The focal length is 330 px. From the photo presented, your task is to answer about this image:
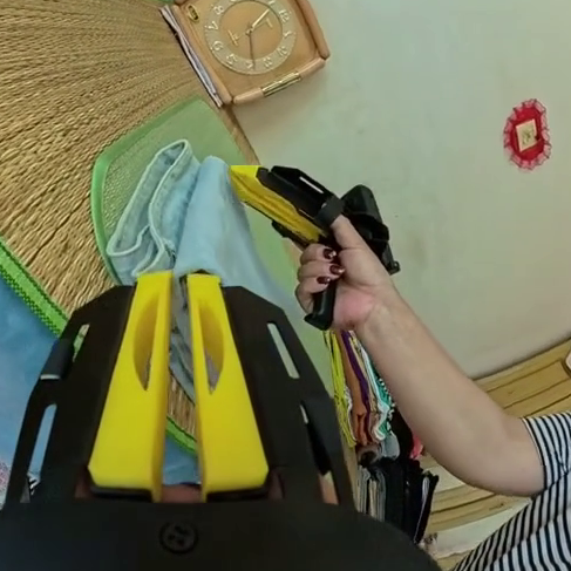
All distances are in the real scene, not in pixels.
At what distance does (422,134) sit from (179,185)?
121.7 cm

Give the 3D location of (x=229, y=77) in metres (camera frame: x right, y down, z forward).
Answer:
(-0.147, -0.701, 0.982)

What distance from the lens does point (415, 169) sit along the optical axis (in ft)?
4.411

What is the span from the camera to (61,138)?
0.805 ft

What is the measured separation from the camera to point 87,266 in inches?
9.41

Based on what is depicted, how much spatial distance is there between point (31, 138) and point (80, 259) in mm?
119

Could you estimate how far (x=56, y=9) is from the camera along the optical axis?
0.278m

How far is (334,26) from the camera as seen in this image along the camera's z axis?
0.973 m

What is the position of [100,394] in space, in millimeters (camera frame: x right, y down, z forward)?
(-43, 27, 67)

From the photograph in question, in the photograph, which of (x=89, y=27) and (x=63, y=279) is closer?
(x=63, y=279)

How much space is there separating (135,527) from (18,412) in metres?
0.298

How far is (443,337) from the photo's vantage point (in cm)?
202.6

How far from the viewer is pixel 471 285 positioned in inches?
69.56

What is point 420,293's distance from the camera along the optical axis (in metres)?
1.788

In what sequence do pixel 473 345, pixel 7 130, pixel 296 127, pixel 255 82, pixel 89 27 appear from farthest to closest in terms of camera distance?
1. pixel 473 345
2. pixel 296 127
3. pixel 255 82
4. pixel 89 27
5. pixel 7 130

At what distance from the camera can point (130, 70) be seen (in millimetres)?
453

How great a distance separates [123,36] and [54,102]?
357 mm

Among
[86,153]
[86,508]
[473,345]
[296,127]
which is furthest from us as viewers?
[473,345]

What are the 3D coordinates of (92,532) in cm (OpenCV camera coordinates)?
(-2.9, 4.3, 3.9)

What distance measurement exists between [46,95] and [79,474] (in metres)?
0.353

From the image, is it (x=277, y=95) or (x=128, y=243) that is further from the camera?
(x=277, y=95)

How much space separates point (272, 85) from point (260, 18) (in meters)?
0.236

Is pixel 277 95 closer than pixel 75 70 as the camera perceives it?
No
